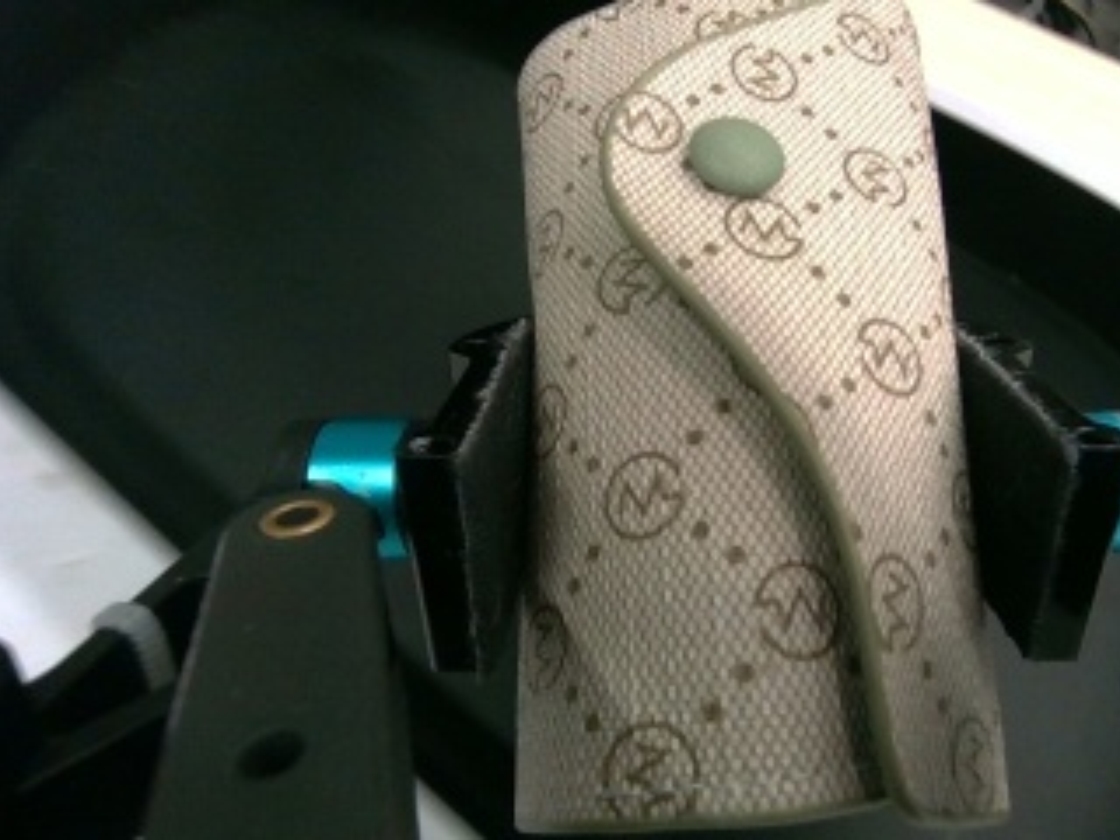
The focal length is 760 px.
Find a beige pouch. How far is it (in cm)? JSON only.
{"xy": [761, 684], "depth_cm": 7.4}
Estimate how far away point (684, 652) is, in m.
0.076
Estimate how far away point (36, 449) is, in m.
0.141
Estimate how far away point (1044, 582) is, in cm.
7.8
